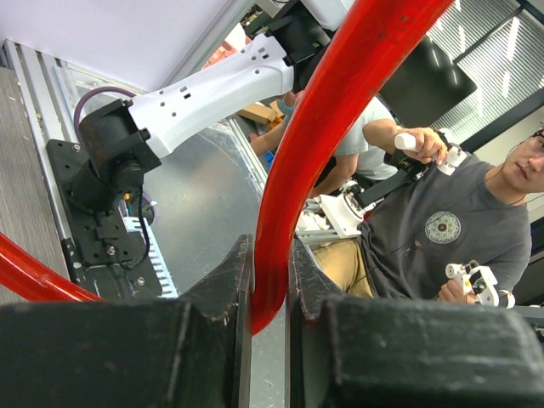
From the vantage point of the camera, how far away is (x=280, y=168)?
90mm

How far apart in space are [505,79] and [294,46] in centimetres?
397.7

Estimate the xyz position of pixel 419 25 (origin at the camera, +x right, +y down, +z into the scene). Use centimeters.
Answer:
(3.0, -3.6, 6.6)

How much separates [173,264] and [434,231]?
0.806 m

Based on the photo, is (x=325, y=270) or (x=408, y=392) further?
(x=325, y=270)

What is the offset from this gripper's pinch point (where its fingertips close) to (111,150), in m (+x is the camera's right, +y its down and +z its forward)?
(-0.171, -0.077, 0.209)

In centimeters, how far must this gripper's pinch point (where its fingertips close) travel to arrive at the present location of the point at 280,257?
4.1

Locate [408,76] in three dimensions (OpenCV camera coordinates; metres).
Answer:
(1.565, -1.486, 3.801)

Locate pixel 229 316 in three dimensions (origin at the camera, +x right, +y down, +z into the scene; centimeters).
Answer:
(-0.8, 2.0, 6.1)

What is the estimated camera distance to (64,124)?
20.04 inches

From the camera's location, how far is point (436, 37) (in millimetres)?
3746

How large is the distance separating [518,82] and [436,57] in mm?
855

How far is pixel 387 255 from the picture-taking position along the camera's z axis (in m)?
1.063

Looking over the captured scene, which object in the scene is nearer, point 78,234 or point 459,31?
point 78,234

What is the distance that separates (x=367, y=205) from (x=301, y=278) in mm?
993

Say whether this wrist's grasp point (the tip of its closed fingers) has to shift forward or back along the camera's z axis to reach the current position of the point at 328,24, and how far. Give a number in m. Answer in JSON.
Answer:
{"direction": "forward", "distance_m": 0.208}

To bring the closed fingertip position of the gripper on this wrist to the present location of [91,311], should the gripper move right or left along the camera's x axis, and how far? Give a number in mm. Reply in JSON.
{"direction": "left", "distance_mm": 16}

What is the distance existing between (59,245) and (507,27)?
4.453 metres

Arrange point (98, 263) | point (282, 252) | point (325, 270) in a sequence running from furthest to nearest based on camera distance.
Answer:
point (325, 270) > point (98, 263) > point (282, 252)

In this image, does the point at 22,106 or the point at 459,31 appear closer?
the point at 22,106

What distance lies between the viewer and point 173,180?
0.628m

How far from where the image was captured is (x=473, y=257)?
95.4 centimetres

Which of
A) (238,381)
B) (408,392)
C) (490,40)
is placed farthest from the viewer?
(490,40)

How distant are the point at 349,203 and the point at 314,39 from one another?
2.328ft

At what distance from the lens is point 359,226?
110.5 centimetres

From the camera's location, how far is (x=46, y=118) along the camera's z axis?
1.612 ft

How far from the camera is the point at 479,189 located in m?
0.940
